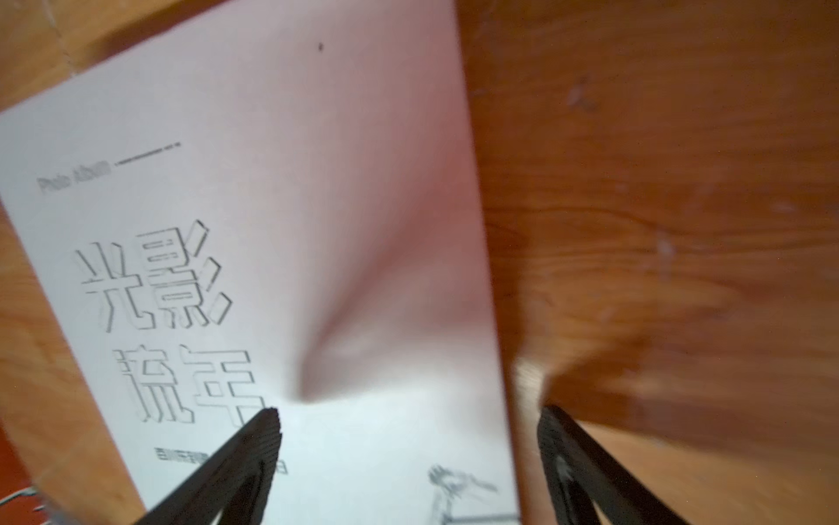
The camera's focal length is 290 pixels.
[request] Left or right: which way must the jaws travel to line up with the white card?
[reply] left
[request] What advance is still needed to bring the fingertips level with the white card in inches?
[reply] 1.1
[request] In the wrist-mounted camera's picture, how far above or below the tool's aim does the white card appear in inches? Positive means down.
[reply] -2.6
